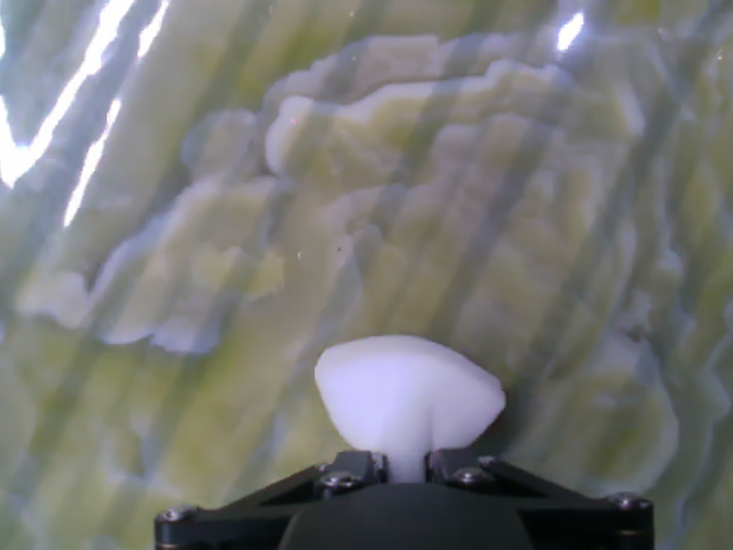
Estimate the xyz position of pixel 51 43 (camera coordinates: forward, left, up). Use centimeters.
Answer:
(28.3, 12.4, 9.1)

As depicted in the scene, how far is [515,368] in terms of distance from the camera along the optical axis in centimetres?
26.9

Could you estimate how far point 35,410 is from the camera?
284mm

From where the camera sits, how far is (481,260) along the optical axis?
269 mm

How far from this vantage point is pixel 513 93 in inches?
10.51

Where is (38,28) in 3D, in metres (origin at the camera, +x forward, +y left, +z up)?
(0.283, 0.129, 0.097)

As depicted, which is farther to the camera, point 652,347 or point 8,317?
point 8,317

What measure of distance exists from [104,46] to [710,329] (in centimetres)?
26.3

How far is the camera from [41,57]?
283 millimetres

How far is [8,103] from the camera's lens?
28.4 cm

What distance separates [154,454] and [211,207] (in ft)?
0.33

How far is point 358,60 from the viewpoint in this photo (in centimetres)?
27.2

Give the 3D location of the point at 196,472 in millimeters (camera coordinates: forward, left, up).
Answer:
(280, 67, -78)

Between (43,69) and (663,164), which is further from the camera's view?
(43,69)

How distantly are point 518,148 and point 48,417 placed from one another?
0.21m

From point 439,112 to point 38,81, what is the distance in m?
0.16

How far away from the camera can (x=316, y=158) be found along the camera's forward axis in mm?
274

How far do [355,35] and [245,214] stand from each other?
0.08 m

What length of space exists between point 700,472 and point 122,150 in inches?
10.22

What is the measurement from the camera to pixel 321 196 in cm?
27.4
